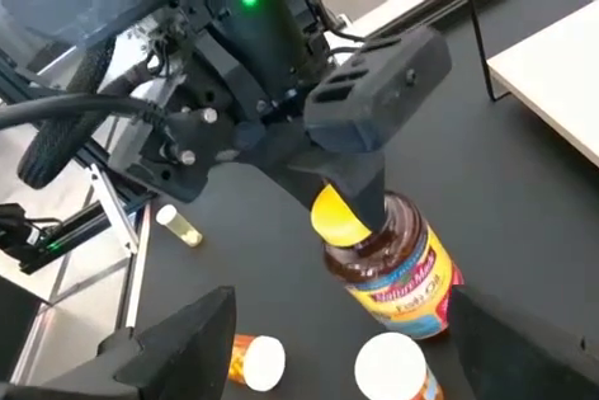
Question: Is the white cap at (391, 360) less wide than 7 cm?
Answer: yes

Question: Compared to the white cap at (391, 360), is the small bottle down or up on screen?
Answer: up

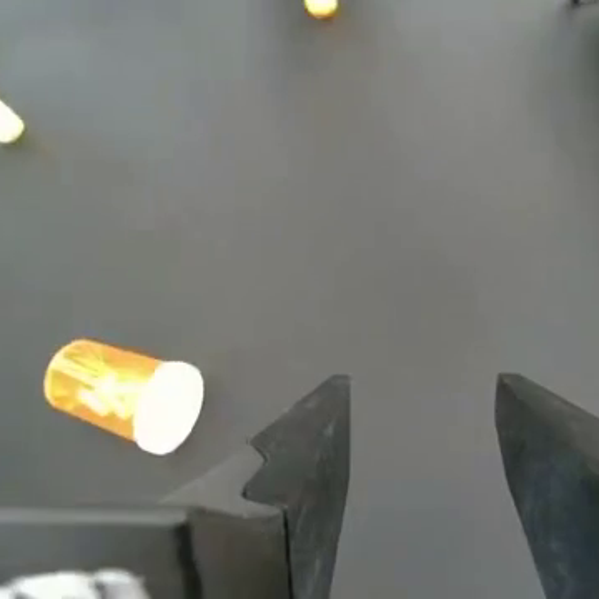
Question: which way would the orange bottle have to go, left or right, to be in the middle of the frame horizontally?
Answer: right

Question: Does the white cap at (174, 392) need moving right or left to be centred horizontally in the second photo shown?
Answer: right

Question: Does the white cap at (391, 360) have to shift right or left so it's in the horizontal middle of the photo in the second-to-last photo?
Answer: left

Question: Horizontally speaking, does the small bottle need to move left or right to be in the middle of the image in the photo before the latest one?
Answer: left

